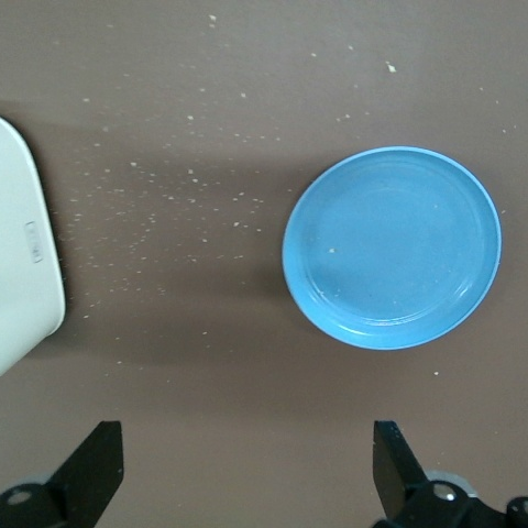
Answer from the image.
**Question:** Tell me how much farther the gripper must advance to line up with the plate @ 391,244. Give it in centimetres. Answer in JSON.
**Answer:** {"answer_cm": 24.9}

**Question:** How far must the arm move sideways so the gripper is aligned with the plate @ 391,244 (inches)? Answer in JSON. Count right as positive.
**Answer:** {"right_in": 4.7}

